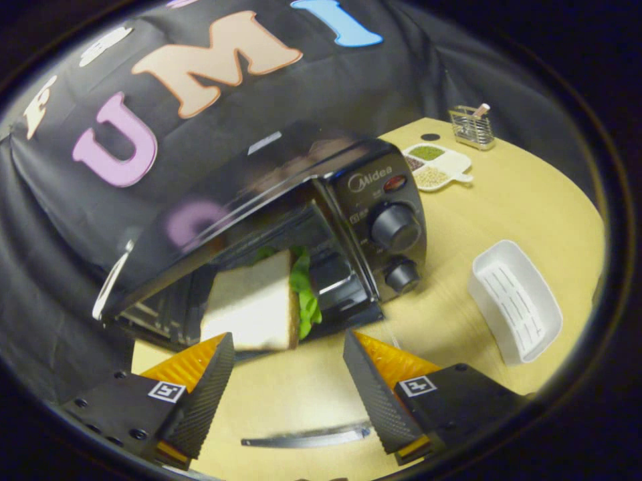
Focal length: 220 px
<question>quick check: the point at (328, 328) or the toaster oven at (325, 220) closer to cam?
A: the toaster oven at (325, 220)
B: the point at (328, 328)</question>
<answer>A</answer>
<question>Find the depth of the sandwich at (255, 304).
A: 0.082m
B: 0.040m
C: 0.347m
D: 0.169m</question>
<answer>D</answer>
<question>For this image, determine the depth of the point at (367, 234).
A: 0.144m
B: 0.028m
C: 0.048m
D: 0.084m</question>
<answer>A</answer>
<question>Which is nearest the camera out of the point at (124, 206) and the divided dish at (437, 166)?
A: the point at (124, 206)
B: the divided dish at (437, 166)</question>
<answer>B</answer>
<question>How far is the point at (446, 353) from where the picture was taken?
A: 0.054m
B: 0.164m
C: 0.094m</question>
<answer>B</answer>
